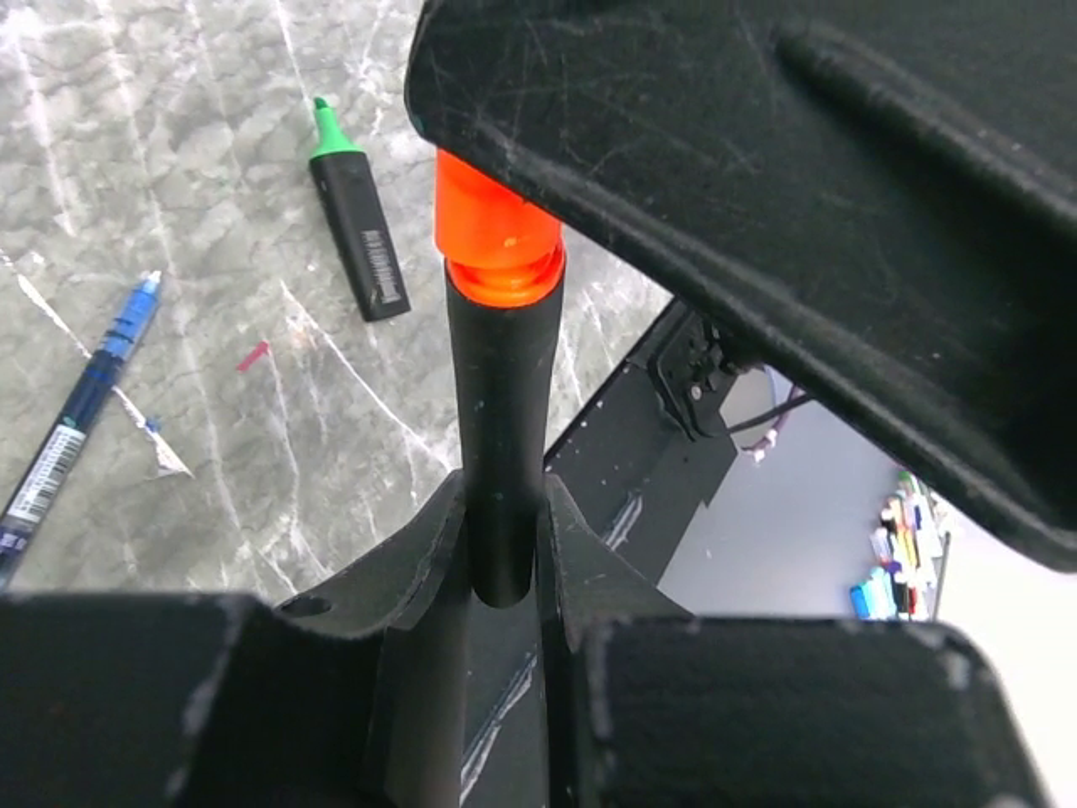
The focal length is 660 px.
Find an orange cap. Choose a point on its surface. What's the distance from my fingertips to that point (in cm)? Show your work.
Where the fingertips would meet: pixel (510, 486), depth ≈ 14.9 cm
Orange cap: pixel (502, 248), depth ≈ 7.7 cm
Ahead = object depth − fingertip depth = 7.7 − 14.9 = -7.2 cm
Right of the fingertips ≈ 0.2 cm
Down from the fingertips ≈ -3.6 cm
Total distance = √(ahead² + right² + down²) = √((-7.2)² + 0.2² + (-3.6)²) = 8.1 cm
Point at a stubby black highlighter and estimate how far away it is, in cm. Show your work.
Position in the image: (342, 175)
Edges: (316, 98), (389, 317)
Span in the image = √((389 − 316)² + (317 − 98)²) = 231 px
Real span ≈ 9.9 cm
Distance from the camera = focal length × real span / span in the image = 660 × 9.9 / 231 = 28.3 cm
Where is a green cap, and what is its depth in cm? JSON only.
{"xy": [334, 142], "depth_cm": 28.5}
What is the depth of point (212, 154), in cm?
26.0
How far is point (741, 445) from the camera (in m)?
0.518
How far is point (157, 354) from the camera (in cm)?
23.5
